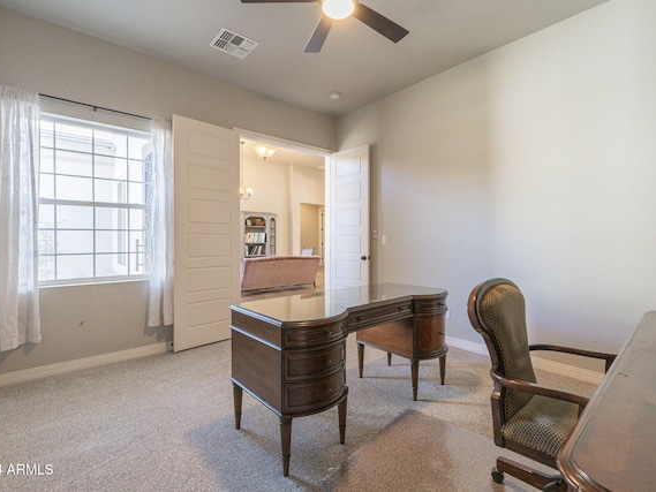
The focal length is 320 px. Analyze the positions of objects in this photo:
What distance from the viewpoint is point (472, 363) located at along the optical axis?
2.99 metres

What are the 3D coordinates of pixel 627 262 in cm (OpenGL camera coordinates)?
(233, -12, -239)

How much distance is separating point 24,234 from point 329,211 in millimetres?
3356

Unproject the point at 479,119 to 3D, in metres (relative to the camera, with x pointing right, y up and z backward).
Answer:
(1.57, 1.31, -3.24)

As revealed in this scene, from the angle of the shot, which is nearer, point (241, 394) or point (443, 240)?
point (241, 394)

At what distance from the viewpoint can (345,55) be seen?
325cm

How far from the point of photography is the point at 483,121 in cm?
321

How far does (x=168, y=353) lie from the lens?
3414 mm

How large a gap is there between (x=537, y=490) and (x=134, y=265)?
12.3ft

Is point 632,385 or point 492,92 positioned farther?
point 492,92

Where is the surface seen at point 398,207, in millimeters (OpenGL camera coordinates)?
(907, 488, -4047)

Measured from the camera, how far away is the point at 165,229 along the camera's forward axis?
3348 millimetres

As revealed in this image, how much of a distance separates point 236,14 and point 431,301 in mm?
2787

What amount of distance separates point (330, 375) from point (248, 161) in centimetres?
805

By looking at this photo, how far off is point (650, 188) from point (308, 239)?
28.5 ft

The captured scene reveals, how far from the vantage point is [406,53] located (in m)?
3.19

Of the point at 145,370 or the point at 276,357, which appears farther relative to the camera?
the point at 145,370

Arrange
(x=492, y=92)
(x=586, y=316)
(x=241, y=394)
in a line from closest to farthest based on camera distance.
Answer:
(x=241, y=394) → (x=586, y=316) → (x=492, y=92)

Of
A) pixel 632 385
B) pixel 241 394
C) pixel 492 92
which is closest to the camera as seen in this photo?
pixel 632 385

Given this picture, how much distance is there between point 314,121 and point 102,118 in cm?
258

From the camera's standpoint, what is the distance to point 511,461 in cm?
143

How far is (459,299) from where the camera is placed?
3.44 m

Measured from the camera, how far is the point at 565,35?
2.67 meters
